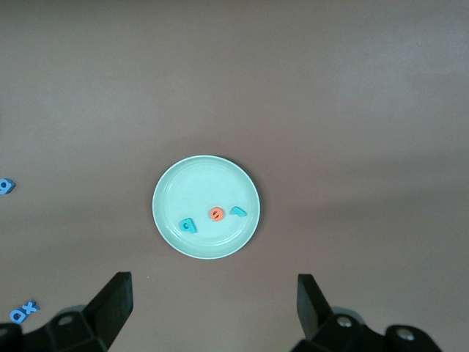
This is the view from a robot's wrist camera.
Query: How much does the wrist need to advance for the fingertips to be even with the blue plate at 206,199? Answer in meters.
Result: 0.372 m
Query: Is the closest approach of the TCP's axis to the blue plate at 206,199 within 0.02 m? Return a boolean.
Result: false
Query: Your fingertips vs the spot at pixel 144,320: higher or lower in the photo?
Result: higher
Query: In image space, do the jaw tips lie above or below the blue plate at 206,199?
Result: below
